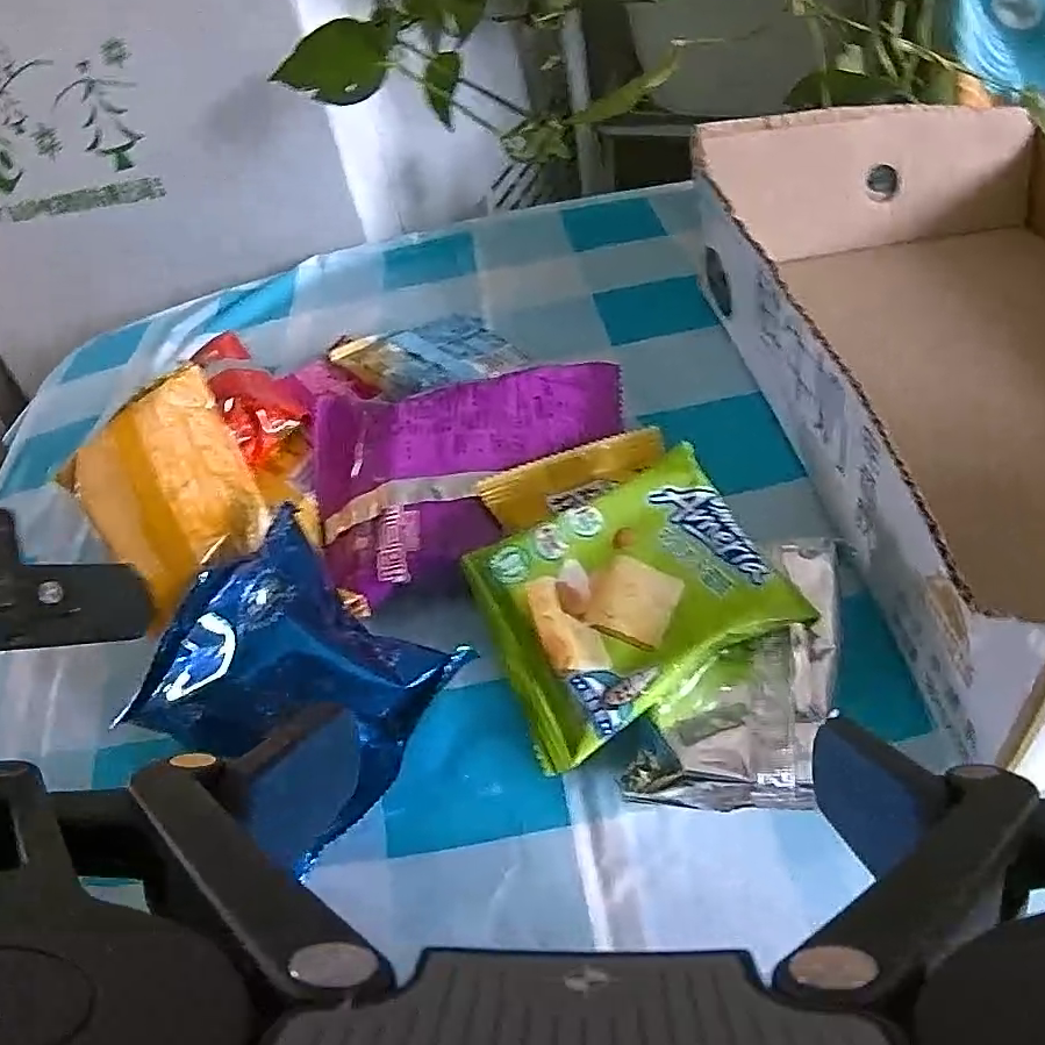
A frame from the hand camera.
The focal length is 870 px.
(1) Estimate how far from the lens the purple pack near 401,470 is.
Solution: Around 287 mm
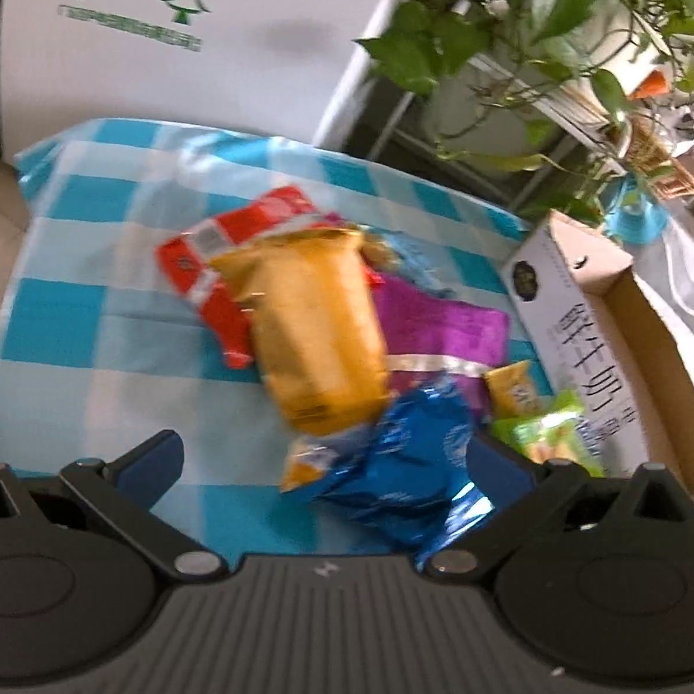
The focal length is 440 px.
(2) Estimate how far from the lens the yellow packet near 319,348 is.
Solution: Around 186 mm
